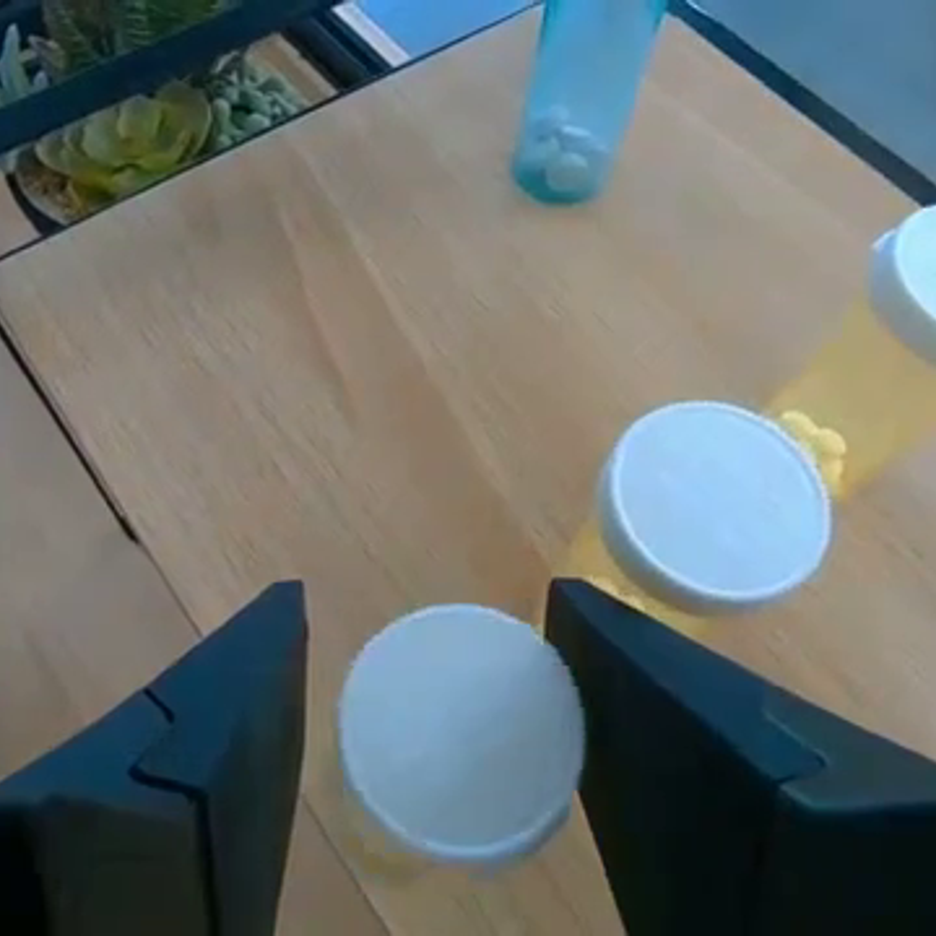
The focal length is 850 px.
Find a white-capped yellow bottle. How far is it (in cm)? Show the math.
Location: (458, 734)
Opposite edges: (457, 607), (457, 869)
Size in the image = 869 - 607 = 262 px
Actual size: about 2.6 cm
Distance = focal length * actual size / size in the image = 850 * 2.6 / 262 = 8.4 cm
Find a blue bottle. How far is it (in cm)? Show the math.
Location: (575, 94)
Opposite edges: (530, 86), (634, 108)
Size in the image = sqrt((634 - 530)^2 + (108 - 86)^2) = 106 px
Actual size: about 2.4 cm
Distance = focal length * actual size / size in the image = 850 * 2.4 / 106 = 19.2 cm
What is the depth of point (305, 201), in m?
0.201
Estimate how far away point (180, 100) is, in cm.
31.9
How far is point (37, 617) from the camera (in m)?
0.305
